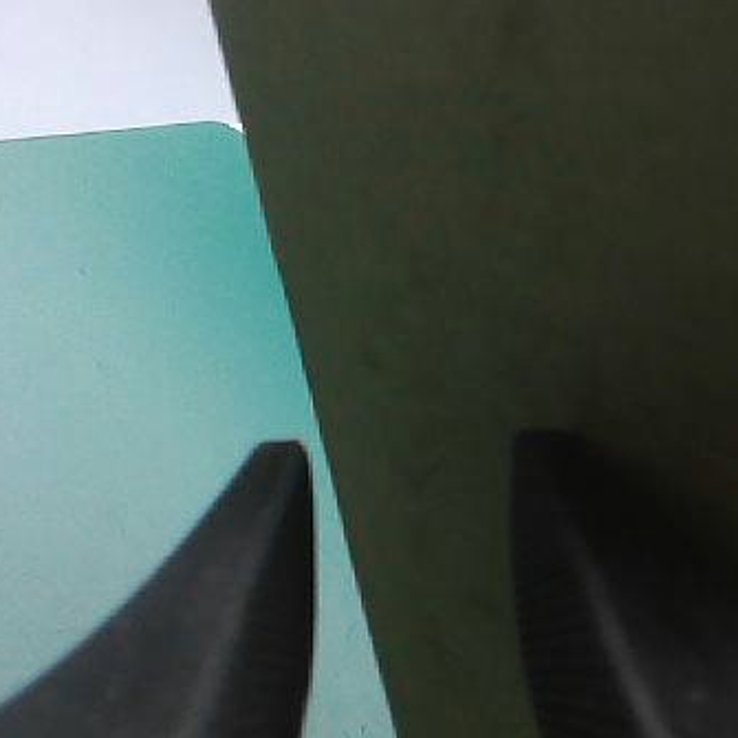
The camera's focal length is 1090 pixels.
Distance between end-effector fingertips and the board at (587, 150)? ~47 mm
